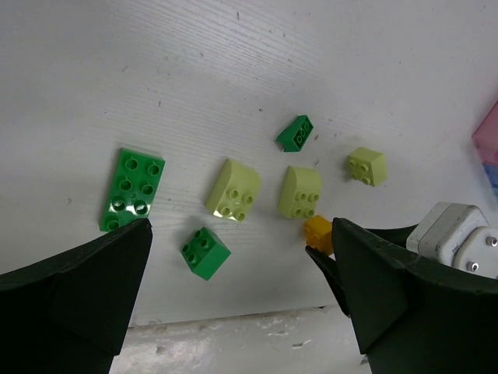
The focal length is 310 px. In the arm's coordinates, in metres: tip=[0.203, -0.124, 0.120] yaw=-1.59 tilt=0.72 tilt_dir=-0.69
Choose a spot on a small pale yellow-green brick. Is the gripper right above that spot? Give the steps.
Small pale yellow-green brick: pixel (366, 163)
Spot straight below the gripper: (176, 169)
Error right in the picture: about 0.187 m
Error up in the picture: about -0.014 m
Picture right, in the arm's axes = (cos(yaw), sin(yaw)) = (cos(-1.59), sin(-1.59)) = (-0.019, -1.000)
Picture up, in the arm's axes = (-sin(yaw), cos(yaw)) = (1.000, -0.019)
Move = error right * picture right + error up * picture up = 0.187 * (-0.019, -1.000) + (-0.014) * (1.000, -0.019) = (-0.018, -0.187) m
New position = tip + move = (0.203, -0.124) + (-0.018, -0.187) = (0.185, -0.311) m
Distance to move = sqrt((-0.018)^2 + (-0.187)^2) = 0.188 m
Lined up (within 0.02 m)? 0.188 >= 0.02, so no
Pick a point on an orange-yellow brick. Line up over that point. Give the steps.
Orange-yellow brick: pixel (317, 226)
Spot straight below the gripper: (176, 169)
Error right in the picture: about 0.140 m
Error up in the picture: about -0.079 m
Picture right, in the arm's axes = (cos(yaw), sin(yaw)) = (cos(-1.59), sin(-1.59)) = (-0.019, -1.000)
Picture up, in the arm's axes = (-sin(yaw), cos(yaw)) = (1.000, -0.019)
Move = error right * picture right + error up * picture up = 0.140 * (-0.019, -1.000) + (-0.079) * (1.000, -0.019) = (-0.082, -0.138) m
New position = tip + move = (0.203, -0.124) + (-0.082, -0.138) = (0.121, -0.262) m
Distance to move = sqrt((-0.082)^2 + (-0.138)^2) = 0.161 m
Lined up before the move (within 0.02 m)? 0.161 >= 0.02, so no
